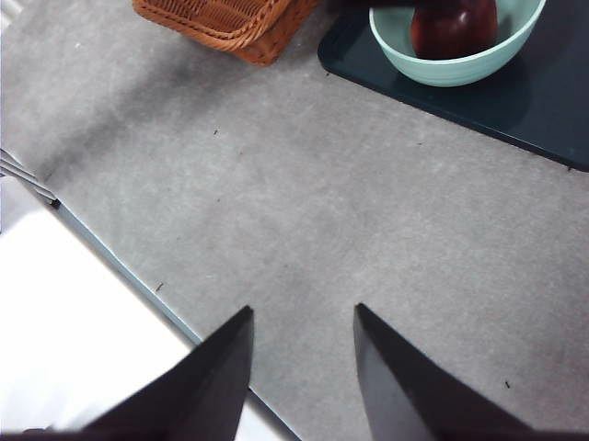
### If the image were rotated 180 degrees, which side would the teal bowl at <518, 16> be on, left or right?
left

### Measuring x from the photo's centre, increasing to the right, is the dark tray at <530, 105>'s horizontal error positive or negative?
positive

